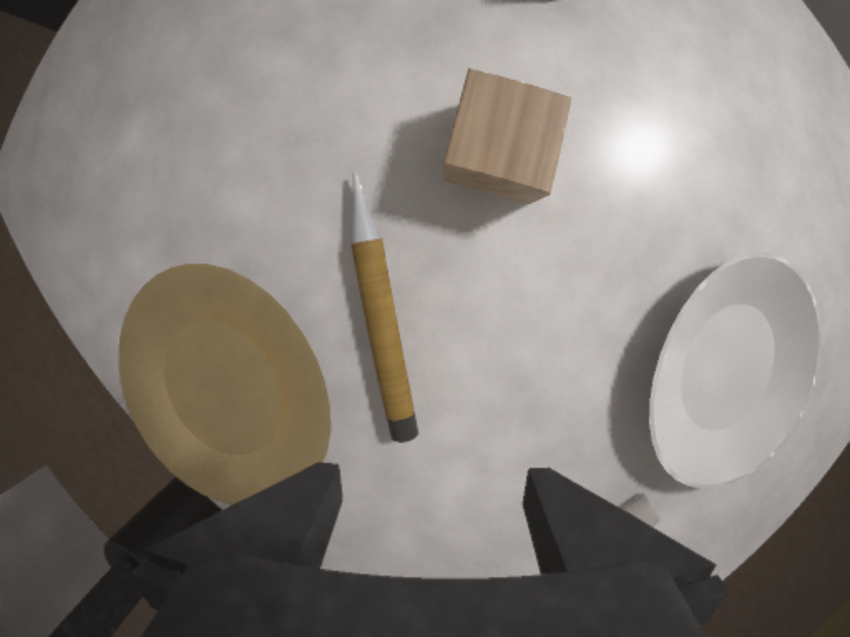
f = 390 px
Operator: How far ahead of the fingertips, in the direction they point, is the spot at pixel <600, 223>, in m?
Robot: 0.113
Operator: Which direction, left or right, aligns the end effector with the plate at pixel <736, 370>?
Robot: right
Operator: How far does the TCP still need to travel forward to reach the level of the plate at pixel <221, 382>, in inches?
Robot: 4.5
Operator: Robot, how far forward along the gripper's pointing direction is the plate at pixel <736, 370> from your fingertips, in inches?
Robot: 4.1
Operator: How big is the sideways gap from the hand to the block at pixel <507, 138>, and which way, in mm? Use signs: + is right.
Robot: 29
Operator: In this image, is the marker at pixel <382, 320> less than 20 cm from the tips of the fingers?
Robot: yes
